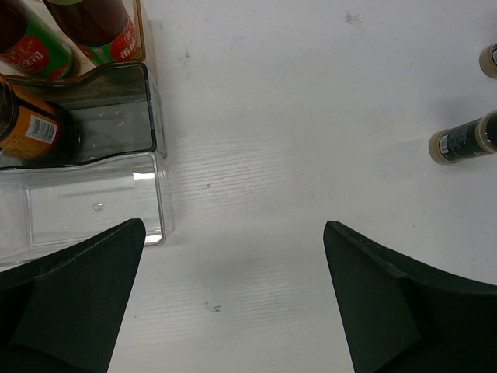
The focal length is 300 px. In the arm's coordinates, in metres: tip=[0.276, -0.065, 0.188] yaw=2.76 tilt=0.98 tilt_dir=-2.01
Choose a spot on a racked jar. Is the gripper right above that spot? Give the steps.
Racked jar: pixel (31, 128)
Where the gripper would land: (228, 223)
Error right in the picture ≈ -0.158 m
Error up in the picture ≈ 0.074 m
Picture right, in the arm's axes = (cos(yaw), sin(yaw)) = (cos(2.76), sin(2.76)) = (-0.928, 0.372)
Picture up, in the arm's axes = (-sin(yaw), cos(yaw)) = (-0.372, -0.928)
Move = error right · picture right + error up · picture up = -0.158 · (-0.928, 0.372) + 0.074 · (-0.372, -0.928) = (0.119, -0.127) m
Target = tip + move = (0.276, -0.065) + (0.119, -0.127) = (0.395, -0.192) m
Length of the move = √(0.119² + (-0.127)²) = 0.174 m
Lined up (within 0.02 m)? 0.174 ≥ 0.02, so no
